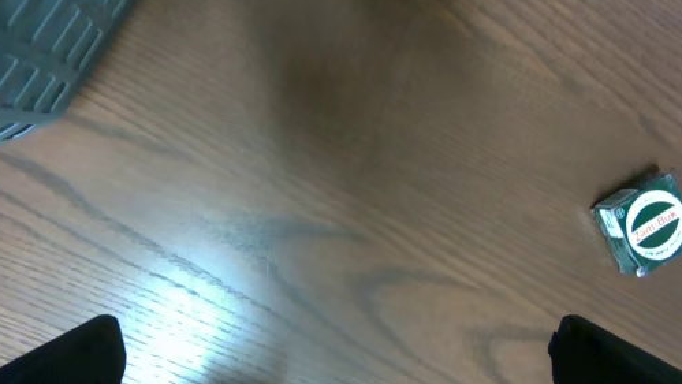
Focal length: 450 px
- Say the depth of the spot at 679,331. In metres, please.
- 0.391 m
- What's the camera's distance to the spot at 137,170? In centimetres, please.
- 31.3 cm
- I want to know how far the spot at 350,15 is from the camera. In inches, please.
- 13.2 in
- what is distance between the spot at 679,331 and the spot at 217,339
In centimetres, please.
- 39.4 cm
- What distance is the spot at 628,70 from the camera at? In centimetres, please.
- 37.6 cm
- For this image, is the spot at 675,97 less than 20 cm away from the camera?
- no
